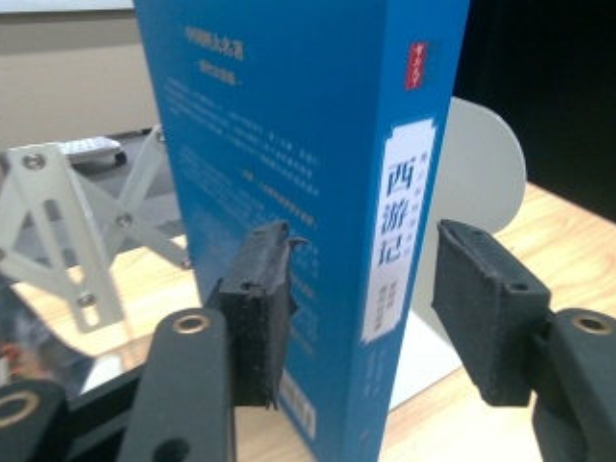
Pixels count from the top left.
estimated depth of the point at (x=276, y=20) = 4.8 inches
estimated depth of the point at (x=332, y=278) = 5.9 inches
estimated depth of the point at (x=35, y=393) = 2.3 inches
estimated depth of the point at (x=0, y=353) = 8.4 inches
estimated depth of the point at (x=45, y=178) = 8.8 inches
estimated depth of the point at (x=141, y=187) = 10.3 inches
straight-line distance the point at (x=45, y=178) to the point at (x=276, y=20) = 6.7 inches
